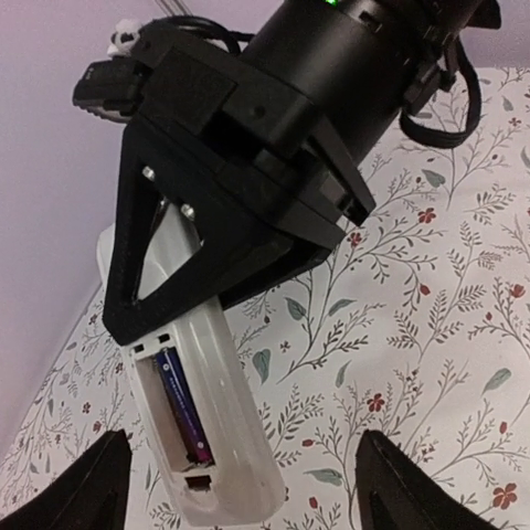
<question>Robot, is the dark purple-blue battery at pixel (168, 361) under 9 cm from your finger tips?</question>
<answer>yes</answer>
